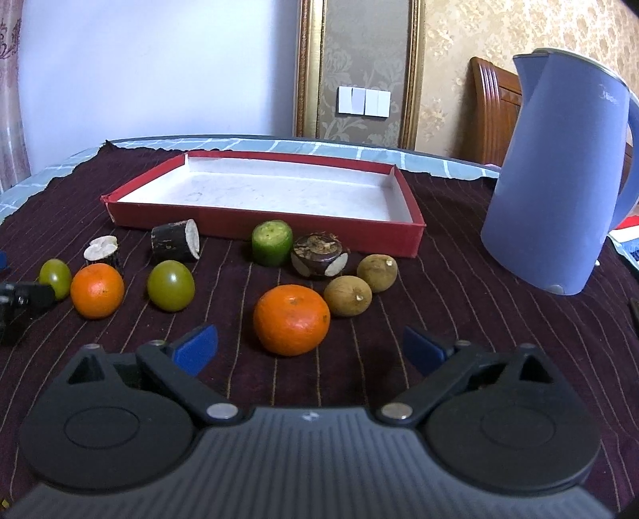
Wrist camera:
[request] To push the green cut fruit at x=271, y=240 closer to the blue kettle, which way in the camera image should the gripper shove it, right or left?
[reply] right
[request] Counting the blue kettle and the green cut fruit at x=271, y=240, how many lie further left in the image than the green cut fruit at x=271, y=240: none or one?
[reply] none
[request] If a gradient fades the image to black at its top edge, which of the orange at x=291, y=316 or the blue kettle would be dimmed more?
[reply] the blue kettle
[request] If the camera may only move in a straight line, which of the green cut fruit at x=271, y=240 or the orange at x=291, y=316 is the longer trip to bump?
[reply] the green cut fruit
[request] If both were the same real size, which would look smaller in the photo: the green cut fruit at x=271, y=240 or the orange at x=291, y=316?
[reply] the green cut fruit
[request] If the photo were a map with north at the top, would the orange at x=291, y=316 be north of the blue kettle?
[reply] no
